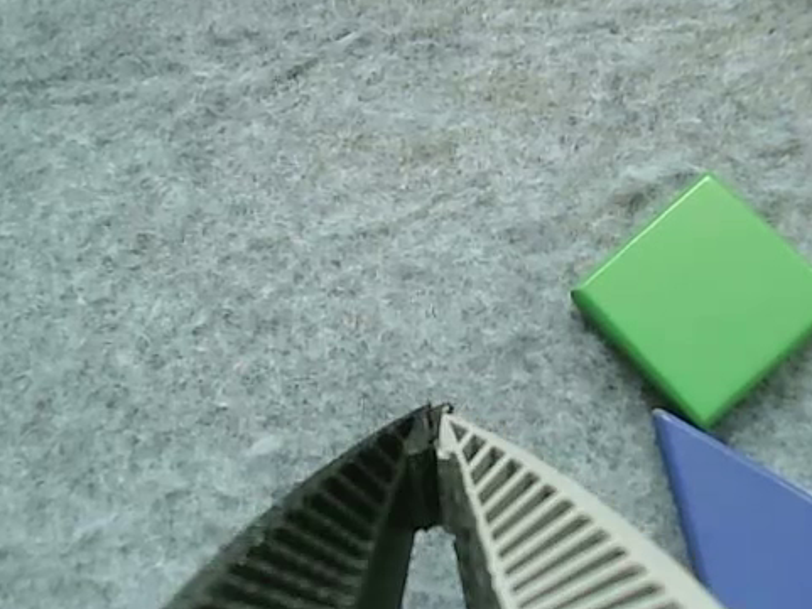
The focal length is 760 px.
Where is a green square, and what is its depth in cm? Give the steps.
Position in the image: (711, 297)
Endpoints: (636, 368), (776, 231)
Span in the image = sqrt((776 - 636)^2 + (368 - 231)^2) = 196 px
True span: about 3.5 cm
Depth = focal length * true span / span in the image = 760 * 3.5 / 196 = 13.6 cm
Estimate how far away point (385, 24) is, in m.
0.175
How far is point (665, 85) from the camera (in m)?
0.159
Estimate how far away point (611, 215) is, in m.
0.154
